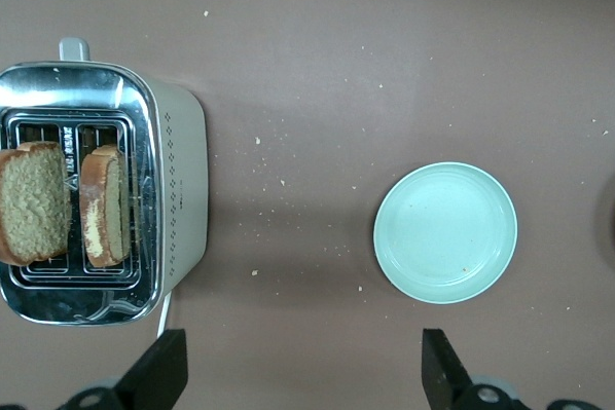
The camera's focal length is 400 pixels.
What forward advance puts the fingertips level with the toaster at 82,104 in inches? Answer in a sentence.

That'd be 7.7 inches.

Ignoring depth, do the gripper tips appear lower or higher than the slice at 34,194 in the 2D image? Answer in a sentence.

The gripper tips are lower in the 2D image.

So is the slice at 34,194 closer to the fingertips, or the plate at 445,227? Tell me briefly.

The nearer one: the slice.

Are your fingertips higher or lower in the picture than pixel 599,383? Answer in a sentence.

The fingertips are higher in the picture.

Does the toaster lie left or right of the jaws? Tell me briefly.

Left, no doubt.

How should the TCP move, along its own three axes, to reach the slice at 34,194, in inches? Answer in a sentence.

Move the gripper 9.9 inches to the left, 1.5 inches up and 7.4 inches forward.

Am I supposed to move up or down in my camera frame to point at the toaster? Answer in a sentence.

Head up to aim at the toaster.

